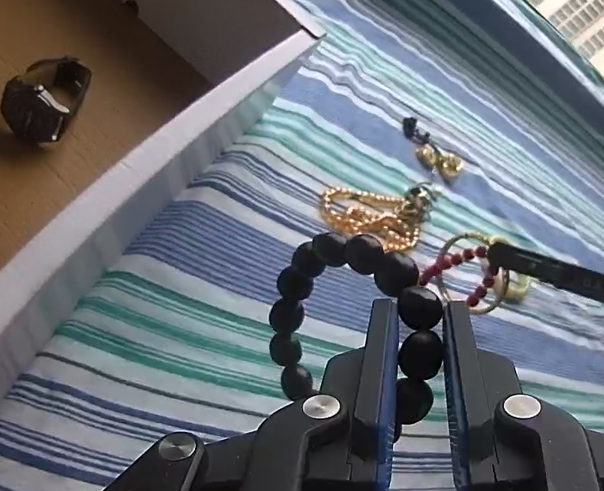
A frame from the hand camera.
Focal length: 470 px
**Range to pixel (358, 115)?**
48.5 cm.

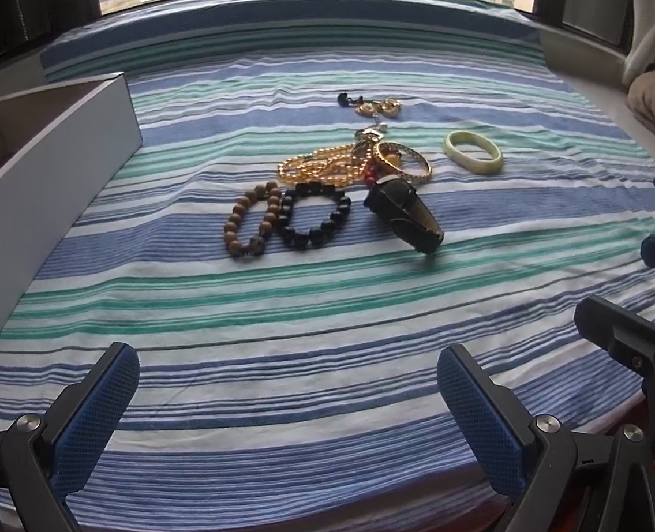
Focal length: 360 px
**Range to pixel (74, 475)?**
5.8 cm.

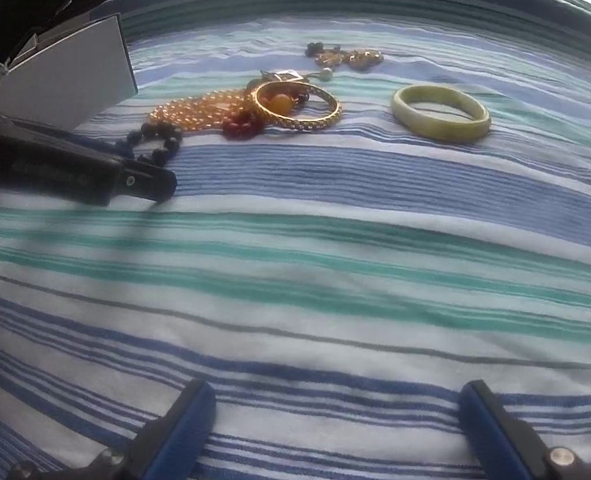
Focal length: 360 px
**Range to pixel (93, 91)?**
29.4 cm.

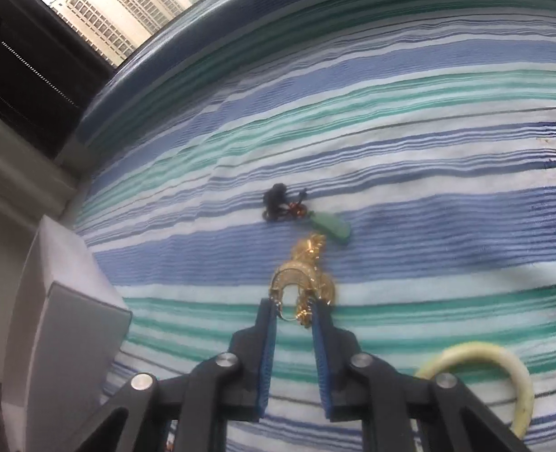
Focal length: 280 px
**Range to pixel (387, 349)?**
14.2 cm.

